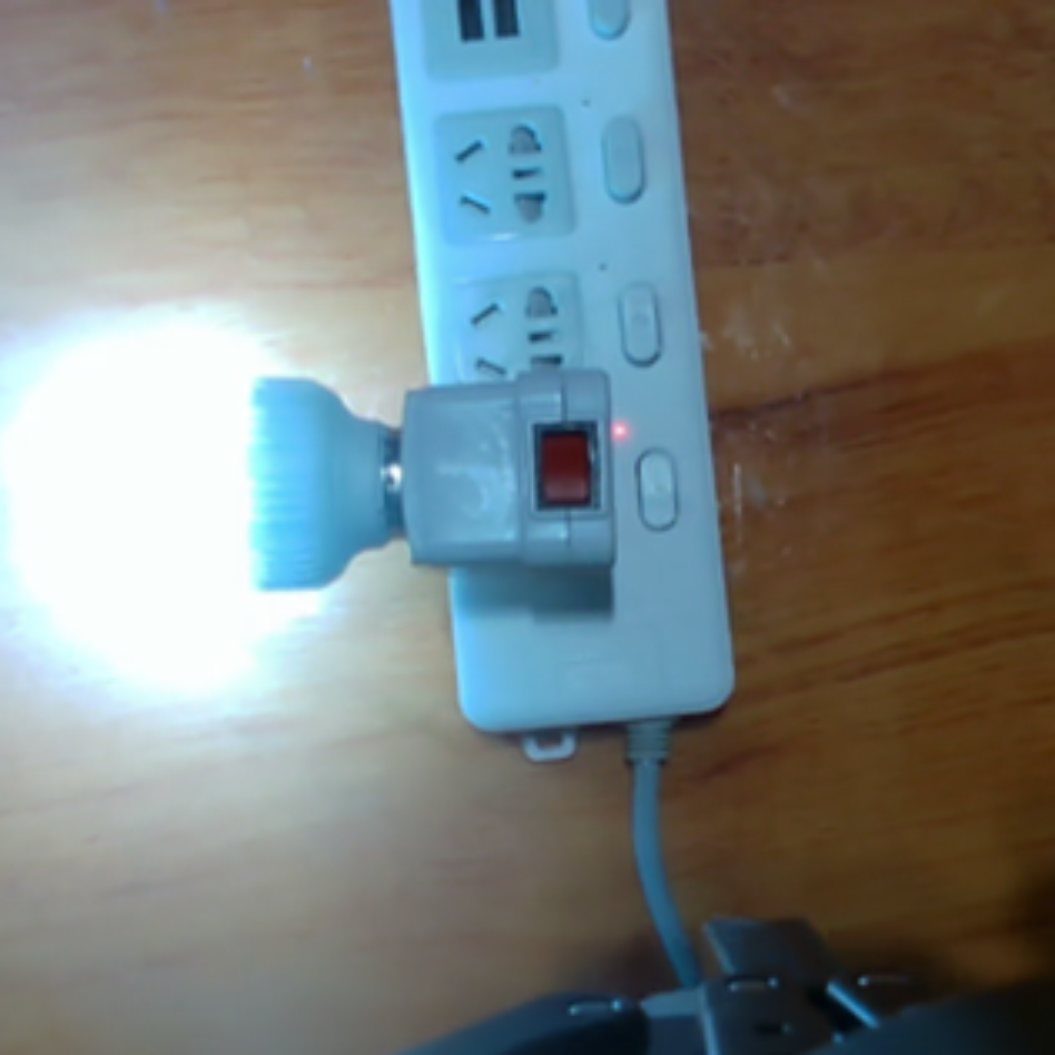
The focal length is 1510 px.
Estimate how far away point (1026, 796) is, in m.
0.41
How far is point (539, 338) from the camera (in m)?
0.38
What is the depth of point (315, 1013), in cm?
40.9
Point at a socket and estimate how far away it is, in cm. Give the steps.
Location: (499, 148)
Opposite edges: (498, 110), (509, 237)
Apparent span = √((509 − 498)² + (237 − 110)²) = 127 px
Physical span ≈ 3.2 cm
Depth = focal length × physical span ÷ apparent span = 1510 × 3.2 ÷ 127 = 38.0 cm
